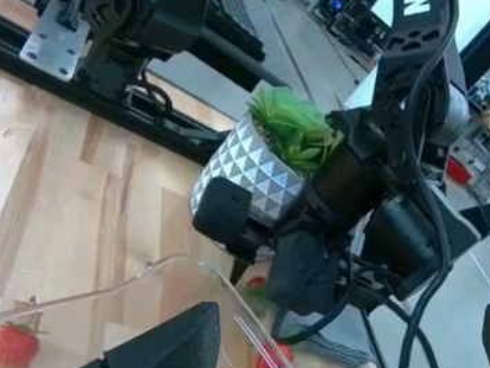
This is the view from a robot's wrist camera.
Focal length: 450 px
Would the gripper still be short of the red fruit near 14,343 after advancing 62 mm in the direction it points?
yes
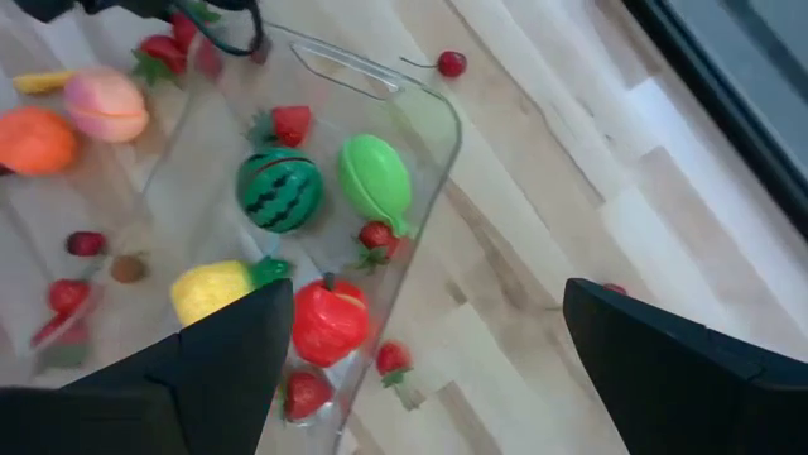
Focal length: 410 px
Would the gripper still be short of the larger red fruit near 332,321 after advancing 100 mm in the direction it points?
yes
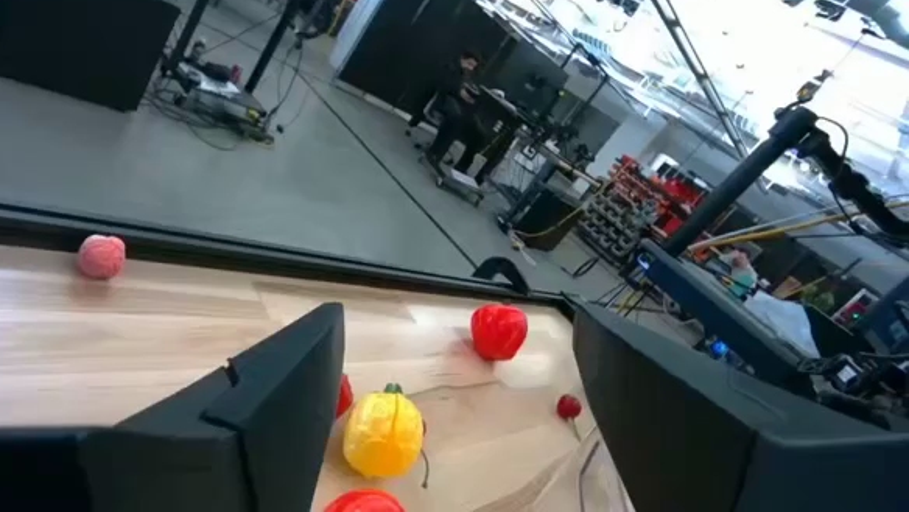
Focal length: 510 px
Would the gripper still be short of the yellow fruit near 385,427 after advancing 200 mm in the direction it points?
no
